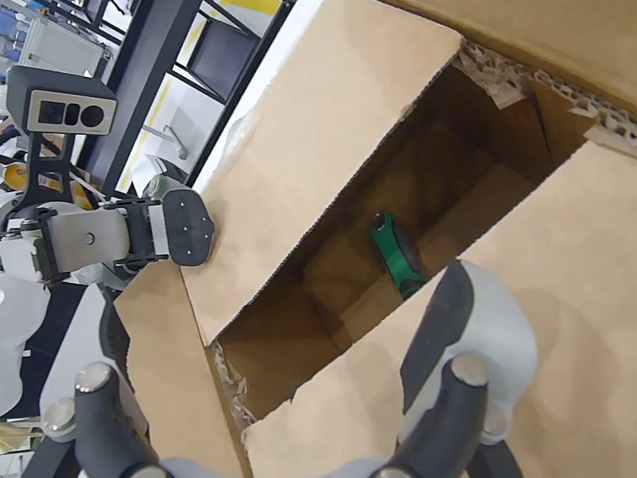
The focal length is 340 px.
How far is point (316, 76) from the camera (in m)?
0.21
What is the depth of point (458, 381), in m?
0.07
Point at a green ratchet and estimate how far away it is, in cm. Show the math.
Position in the image: (391, 241)
Endpoints: (383, 261), (413, 244)
Size in pixels = √((413 − 383)² + (261 − 244)²) = 34 px
True size ≈ 3.2 cm
Distance = focal length × true size ÷ size in pixels = 340 × 3.2 ÷ 34 = 32.0 cm
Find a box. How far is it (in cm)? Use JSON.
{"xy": [468, 37], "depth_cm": 14.4}
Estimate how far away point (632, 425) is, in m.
0.09
